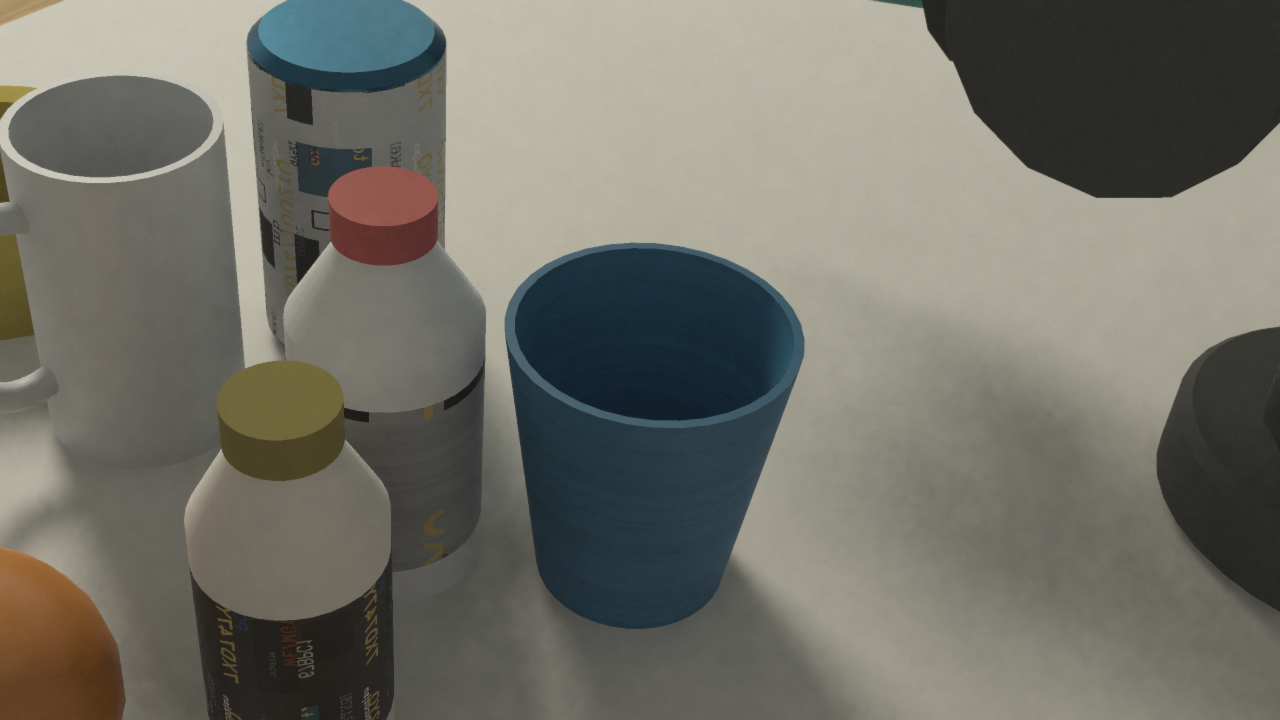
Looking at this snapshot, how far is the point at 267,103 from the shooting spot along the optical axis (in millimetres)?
540

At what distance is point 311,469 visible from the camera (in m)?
0.396

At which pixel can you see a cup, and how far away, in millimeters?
[635,481], 462 millimeters

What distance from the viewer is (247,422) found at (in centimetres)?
39.0

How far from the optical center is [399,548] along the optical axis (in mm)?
499

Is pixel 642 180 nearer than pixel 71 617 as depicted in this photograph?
No

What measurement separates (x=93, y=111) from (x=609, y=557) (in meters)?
0.224

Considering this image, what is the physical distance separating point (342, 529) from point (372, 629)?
3.8 centimetres

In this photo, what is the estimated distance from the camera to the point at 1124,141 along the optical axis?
47.4cm

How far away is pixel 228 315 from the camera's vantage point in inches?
21.40

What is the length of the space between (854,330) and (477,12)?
0.296 meters

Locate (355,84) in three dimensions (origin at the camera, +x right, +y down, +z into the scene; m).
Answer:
(-0.091, -0.088, 0.527)

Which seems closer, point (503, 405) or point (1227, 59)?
point (1227, 59)

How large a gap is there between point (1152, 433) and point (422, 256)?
0.300 metres

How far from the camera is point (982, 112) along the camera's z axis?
49.9cm

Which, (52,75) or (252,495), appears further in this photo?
(52,75)

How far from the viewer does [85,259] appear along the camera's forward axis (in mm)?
499

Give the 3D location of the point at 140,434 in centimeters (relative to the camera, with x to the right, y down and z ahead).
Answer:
(-16.5, 2.5, 54.3)
